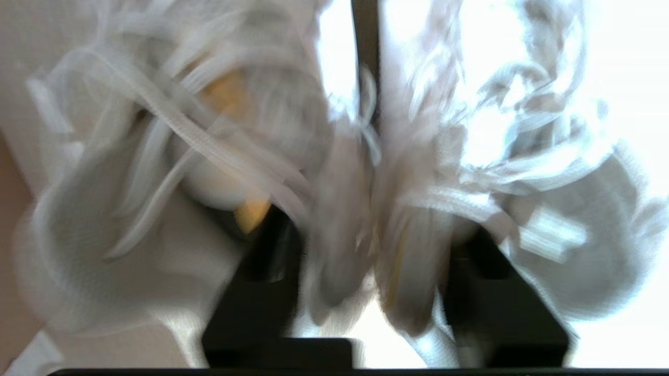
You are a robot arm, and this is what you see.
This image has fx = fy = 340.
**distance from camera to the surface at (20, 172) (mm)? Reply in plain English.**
About 212 mm.

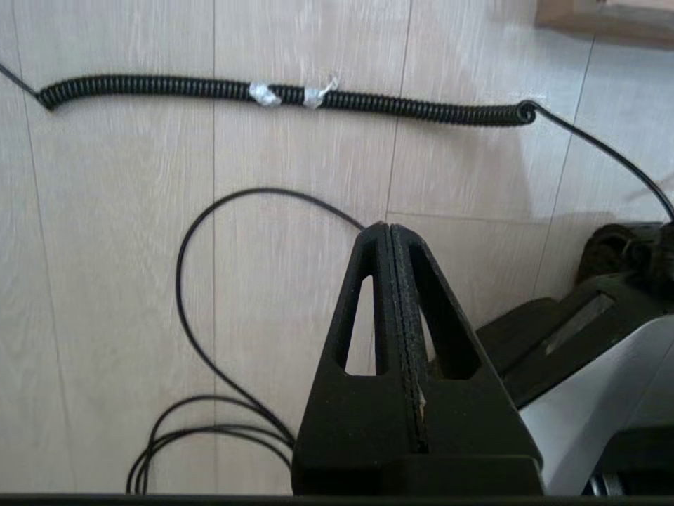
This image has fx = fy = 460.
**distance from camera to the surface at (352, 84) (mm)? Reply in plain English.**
About 512 mm.

